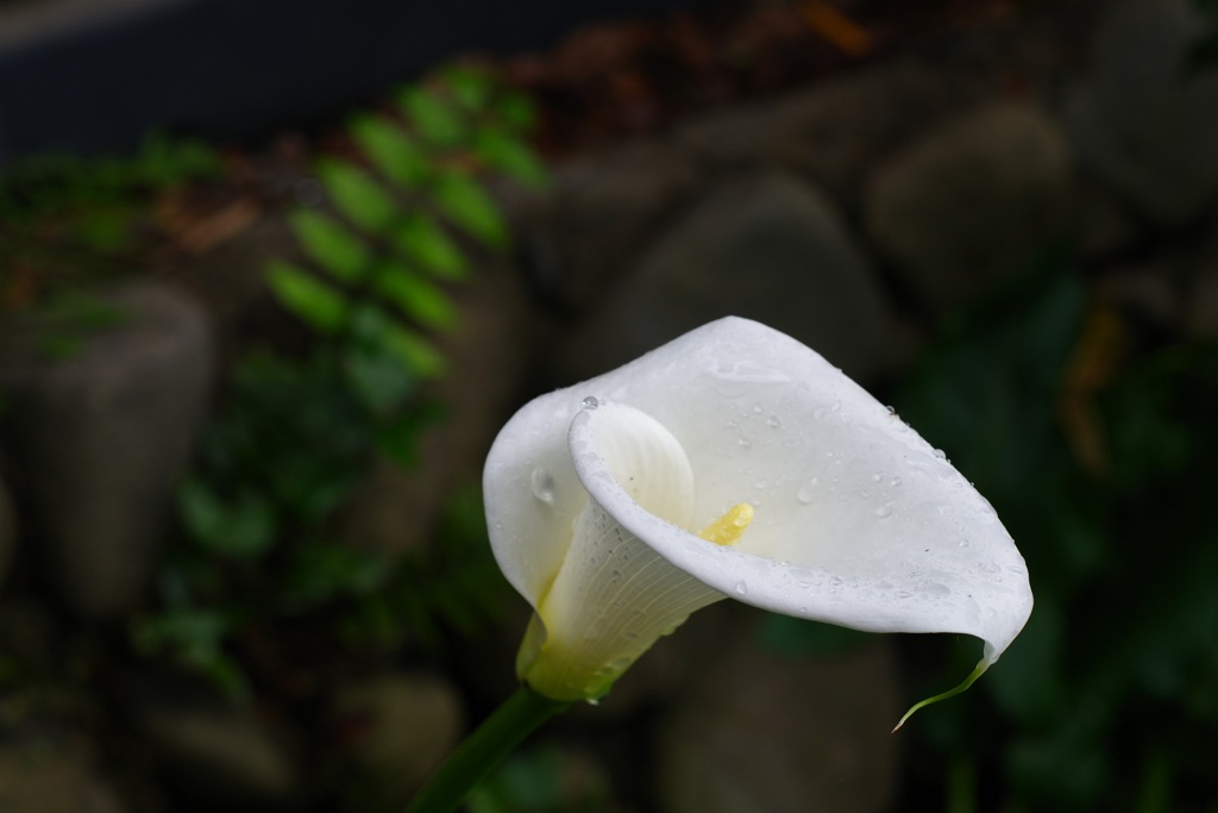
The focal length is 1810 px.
camera to the point at column 27, row 679 distance pls
(in mm) Roughly is fine. Leave out the unit.
823

i need the depth for the calla lily flower
(in mm) Roughly is fine. Leave out the unit.
520

In this picture, how far from the camera is the green leaf at pixel column 396, row 342, in mm? Roughly is fine. Leave out the unit.
850

Depth to the point at column 1143, row 208, please. (in mm) Roughly is fine. Leave out the unit.
1157

How far does the point at column 27, row 679 sit from the calla lily flower at pixel column 732, row 507, in mm? Roughly is fine. Leave out the unit.
438

How far is the green fern leaf at pixel column 415, row 298 from me, looking through this camera, in mm? Roughly is fine. Leave out the unit.
856

